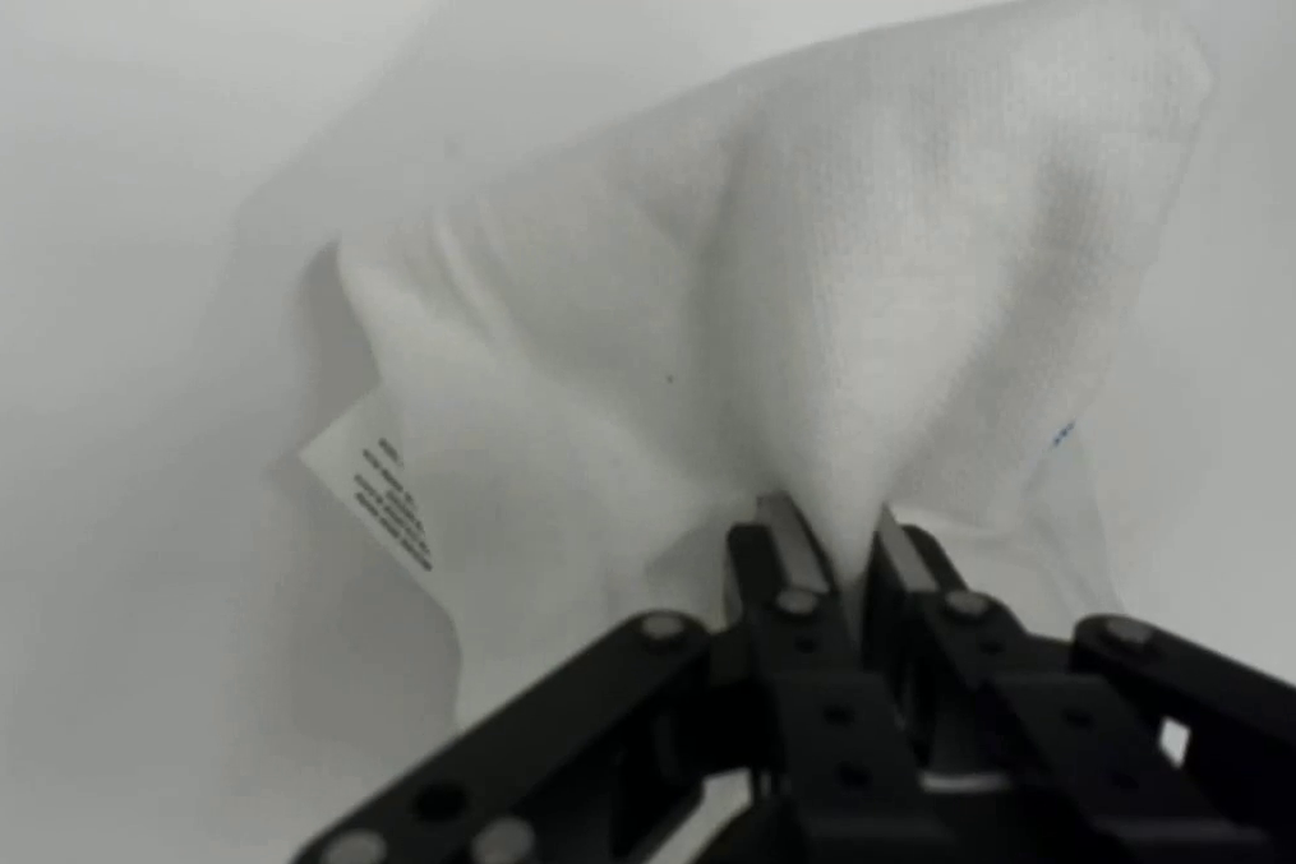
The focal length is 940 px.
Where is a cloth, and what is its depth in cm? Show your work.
Position in the image: (787, 295)
Endpoints: (725, 80), (877, 518)
Apparent size = √((877 - 725)² + (518 - 80)²) = 464 px
Real size ≈ 7.7 cm
Depth = focal length · real size / apparent size = 940 · 7.7 / 464 = 15.6 cm
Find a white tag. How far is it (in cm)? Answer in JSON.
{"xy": [356, 463], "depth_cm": 22.9}
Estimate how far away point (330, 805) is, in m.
0.23
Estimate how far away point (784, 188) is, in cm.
14.6
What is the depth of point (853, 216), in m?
0.14
